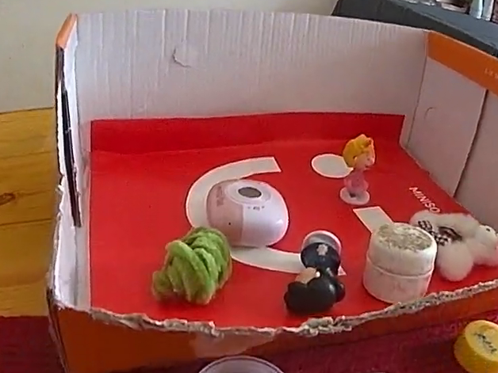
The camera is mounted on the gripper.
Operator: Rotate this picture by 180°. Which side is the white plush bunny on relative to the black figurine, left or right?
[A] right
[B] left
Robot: [B]
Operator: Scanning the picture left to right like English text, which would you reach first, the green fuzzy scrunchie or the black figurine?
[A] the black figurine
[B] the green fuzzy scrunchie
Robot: [B]
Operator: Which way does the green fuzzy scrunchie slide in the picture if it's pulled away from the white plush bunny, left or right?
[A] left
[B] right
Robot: [A]
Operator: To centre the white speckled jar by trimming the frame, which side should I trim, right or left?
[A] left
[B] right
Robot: [A]
